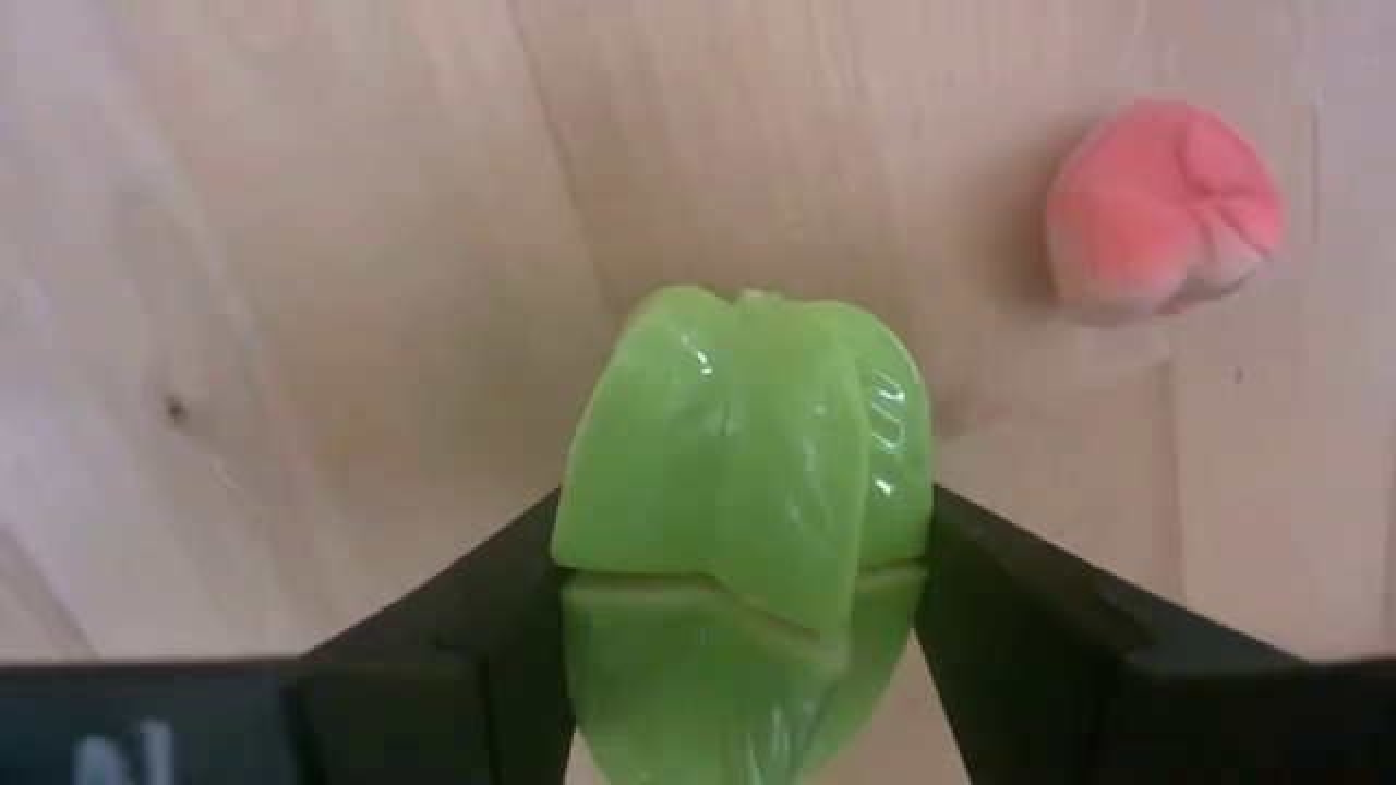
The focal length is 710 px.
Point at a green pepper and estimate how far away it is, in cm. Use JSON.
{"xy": [749, 480], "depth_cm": 7.8}
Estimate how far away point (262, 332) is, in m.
0.103
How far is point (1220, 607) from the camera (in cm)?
14.8
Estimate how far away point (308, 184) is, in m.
0.098
